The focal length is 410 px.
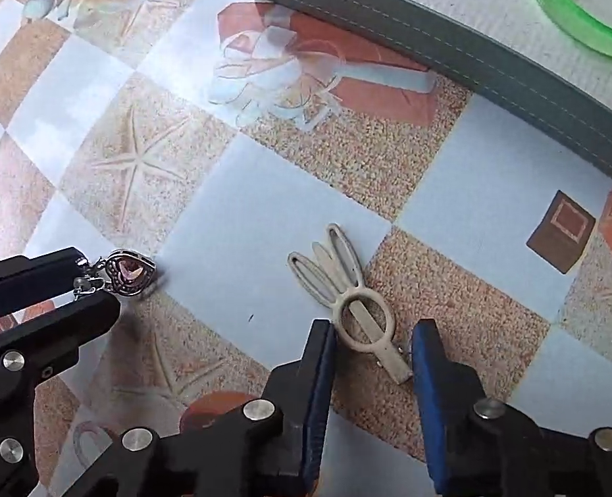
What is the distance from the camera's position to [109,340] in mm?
132

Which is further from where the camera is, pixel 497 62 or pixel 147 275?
pixel 147 275

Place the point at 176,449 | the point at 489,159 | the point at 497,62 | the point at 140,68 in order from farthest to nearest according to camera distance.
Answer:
the point at 140,68
the point at 489,159
the point at 497,62
the point at 176,449

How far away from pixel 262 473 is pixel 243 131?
106mm

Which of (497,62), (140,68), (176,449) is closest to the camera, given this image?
(176,449)

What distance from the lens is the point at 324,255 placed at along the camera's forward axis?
0.124 metres

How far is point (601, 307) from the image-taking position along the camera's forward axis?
10.6 centimetres

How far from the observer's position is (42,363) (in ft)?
0.325

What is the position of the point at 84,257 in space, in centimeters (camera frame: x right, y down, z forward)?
(-8.2, 0.4, 13.3)

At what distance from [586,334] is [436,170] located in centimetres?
7.4

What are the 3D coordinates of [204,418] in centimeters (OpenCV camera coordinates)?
(-3.5, 5.6, 12.3)

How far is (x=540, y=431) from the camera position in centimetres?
6.5

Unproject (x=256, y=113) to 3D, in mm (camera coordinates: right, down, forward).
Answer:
(-18, -46, 135)

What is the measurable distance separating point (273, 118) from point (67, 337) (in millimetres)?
99

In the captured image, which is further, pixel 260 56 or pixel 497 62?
pixel 260 56

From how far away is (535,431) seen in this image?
0.210ft

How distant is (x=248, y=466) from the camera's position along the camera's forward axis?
6.6cm

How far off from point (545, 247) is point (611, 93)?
0.068m

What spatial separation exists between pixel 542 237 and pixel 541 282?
15 millimetres

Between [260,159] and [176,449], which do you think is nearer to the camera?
[176,449]

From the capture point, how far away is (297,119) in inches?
5.19

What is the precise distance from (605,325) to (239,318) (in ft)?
0.395

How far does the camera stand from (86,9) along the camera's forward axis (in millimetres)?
161
